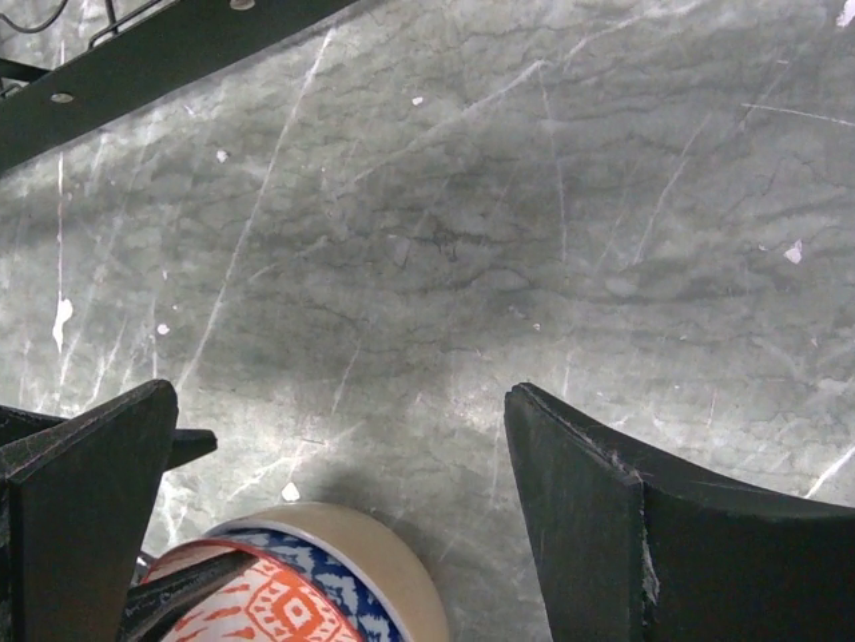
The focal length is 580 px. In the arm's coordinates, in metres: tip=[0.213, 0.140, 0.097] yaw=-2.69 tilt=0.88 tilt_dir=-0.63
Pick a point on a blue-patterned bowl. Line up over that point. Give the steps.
Blue-patterned bowl: at (306, 558)
Spot straight below the gripper: (461, 342)
Error right in the image ≈ -0.029 m
Error up in the image ≈ -0.066 m
Image right, in the arm's axes = (cos(yaw), sin(yaw)) = (cos(-2.69), sin(-2.69)) = (-0.900, -0.436)
Image up, in the arm's axes = (-sin(yaw), cos(yaw)) = (0.436, -0.900)
Move = error right × image right + error up × image up = -0.029 × (-0.900, -0.436) + (-0.066) × (0.436, -0.900) = (-0.003, 0.072) m
Goal = tip + move = (0.213, 0.140) + (-0.003, 0.072) = (0.210, 0.212) m
Distance to move = √((-0.003)² + 0.072²) = 0.072 m
Already lined up (within 0.02 m)? 0.072 ≥ 0.02, so no
